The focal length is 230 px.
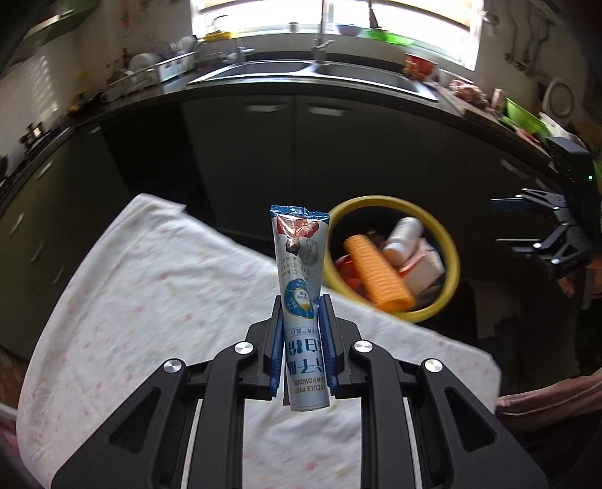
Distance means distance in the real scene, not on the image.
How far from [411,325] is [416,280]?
0.303ft

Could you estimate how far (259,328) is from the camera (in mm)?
91

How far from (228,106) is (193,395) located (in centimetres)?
73.2

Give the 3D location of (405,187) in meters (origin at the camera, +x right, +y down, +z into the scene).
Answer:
(0.342, -0.194, 0.669)

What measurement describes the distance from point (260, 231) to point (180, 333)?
0.876 meters

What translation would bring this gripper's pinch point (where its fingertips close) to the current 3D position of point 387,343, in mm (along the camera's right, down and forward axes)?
(89, 61, 74)

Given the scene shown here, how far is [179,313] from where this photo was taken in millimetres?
220

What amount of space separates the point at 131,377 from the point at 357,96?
2.290 ft

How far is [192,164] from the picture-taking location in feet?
2.663

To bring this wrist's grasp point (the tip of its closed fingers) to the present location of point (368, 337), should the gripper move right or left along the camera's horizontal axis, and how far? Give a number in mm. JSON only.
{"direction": "right", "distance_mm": 69}

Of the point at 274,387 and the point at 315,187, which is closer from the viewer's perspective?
the point at 274,387

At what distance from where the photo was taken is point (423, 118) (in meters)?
0.476

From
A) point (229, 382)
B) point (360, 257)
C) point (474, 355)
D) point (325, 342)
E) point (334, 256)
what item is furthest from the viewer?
point (334, 256)

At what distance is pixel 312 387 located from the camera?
3.23 inches

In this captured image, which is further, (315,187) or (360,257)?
(315,187)

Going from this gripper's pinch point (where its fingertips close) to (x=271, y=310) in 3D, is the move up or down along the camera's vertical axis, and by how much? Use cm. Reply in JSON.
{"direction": "down", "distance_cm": 2.8}

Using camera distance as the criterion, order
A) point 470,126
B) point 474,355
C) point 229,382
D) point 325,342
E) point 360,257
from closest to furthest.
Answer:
point 229,382 < point 325,342 < point 474,355 < point 360,257 < point 470,126

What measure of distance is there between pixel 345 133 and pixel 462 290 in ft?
3.167

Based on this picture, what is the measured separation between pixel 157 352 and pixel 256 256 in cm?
15.8

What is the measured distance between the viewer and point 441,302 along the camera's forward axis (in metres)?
0.272

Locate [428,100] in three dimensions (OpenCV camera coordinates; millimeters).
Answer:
(361, -410, 471)

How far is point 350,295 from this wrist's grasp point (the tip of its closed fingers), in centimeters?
16.9

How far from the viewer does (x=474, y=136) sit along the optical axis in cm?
44.9

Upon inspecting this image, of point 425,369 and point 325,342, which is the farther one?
point 325,342

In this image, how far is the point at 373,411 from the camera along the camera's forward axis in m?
0.048

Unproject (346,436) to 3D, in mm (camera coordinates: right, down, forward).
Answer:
(42, 166, 151)

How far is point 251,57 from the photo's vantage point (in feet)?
2.716
